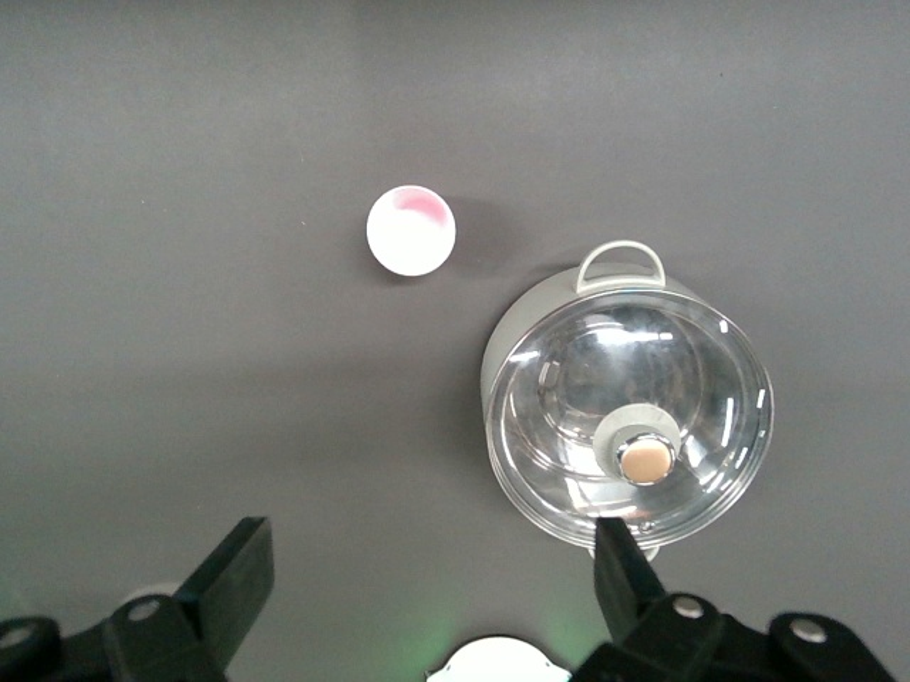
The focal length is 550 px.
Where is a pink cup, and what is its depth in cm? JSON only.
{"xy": [411, 229], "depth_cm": 52.2}
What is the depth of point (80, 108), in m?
0.531
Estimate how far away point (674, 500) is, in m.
0.472
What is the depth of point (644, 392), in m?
0.549
